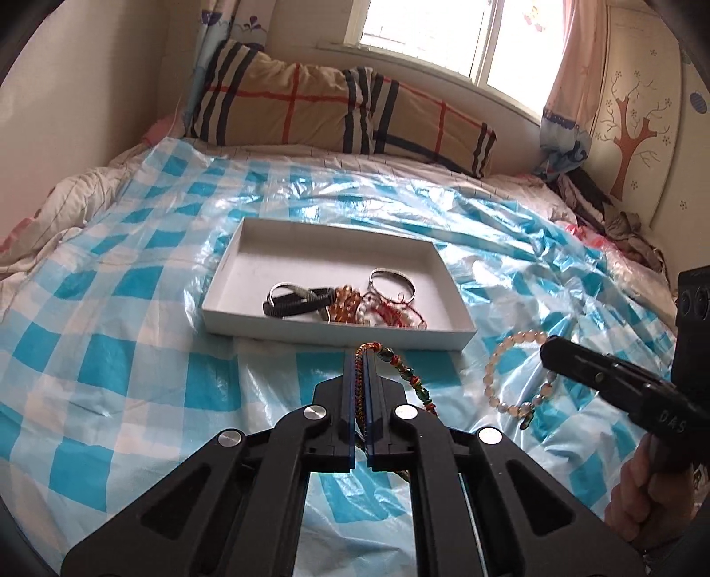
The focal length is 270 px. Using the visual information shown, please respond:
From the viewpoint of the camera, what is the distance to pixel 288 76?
689 mm

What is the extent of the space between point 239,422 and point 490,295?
0.366m

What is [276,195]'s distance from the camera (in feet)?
1.834

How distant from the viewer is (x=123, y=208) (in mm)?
392

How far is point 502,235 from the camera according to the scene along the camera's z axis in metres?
0.598

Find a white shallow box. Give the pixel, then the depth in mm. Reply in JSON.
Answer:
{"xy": [249, 266], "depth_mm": 335}

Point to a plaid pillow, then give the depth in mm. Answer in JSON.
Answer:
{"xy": [337, 111], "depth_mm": 770}

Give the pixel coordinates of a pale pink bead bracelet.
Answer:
(501, 360)

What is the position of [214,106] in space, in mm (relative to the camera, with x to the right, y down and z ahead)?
(-445, -589, 654)

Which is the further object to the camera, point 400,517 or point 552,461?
point 552,461

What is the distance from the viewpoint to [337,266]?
370 millimetres

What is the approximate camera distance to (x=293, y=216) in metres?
0.456

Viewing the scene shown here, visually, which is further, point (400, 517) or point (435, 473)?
point (400, 517)

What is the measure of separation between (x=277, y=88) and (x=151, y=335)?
0.841 metres

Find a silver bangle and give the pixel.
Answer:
(392,284)

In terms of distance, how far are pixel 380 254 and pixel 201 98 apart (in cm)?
83.5

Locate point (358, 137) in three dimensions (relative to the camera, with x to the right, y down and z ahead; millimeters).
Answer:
(18, -517, 834)

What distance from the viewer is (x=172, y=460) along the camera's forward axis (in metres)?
0.138

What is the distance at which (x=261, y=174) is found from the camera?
2.049ft

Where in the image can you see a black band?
[295,302]

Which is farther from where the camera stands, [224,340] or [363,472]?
[224,340]

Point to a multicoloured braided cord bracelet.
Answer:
(410, 377)

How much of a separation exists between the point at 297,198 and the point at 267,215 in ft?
0.424
